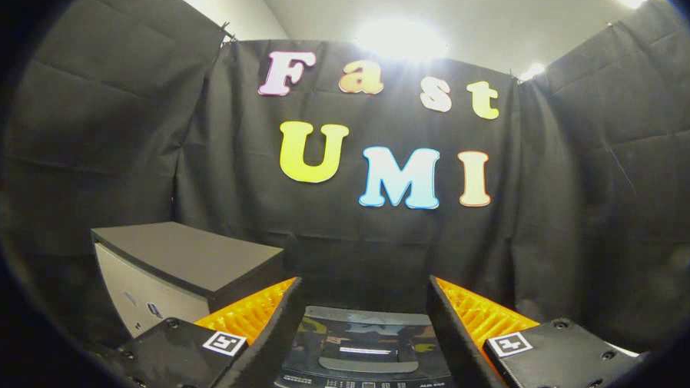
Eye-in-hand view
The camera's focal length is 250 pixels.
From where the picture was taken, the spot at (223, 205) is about 103.8 cm away.
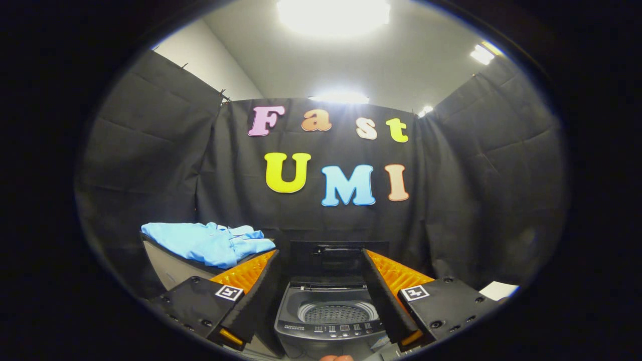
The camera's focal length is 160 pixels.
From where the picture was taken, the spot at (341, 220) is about 101.1 cm away.
